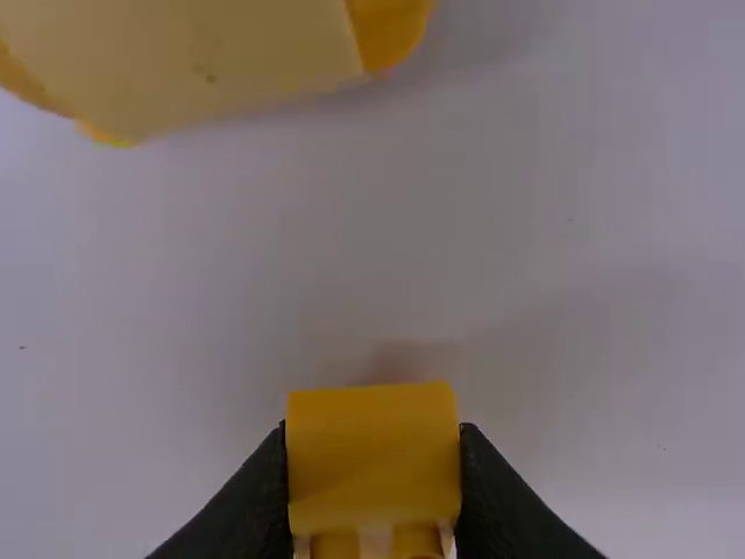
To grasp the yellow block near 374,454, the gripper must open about 3.1 cm.
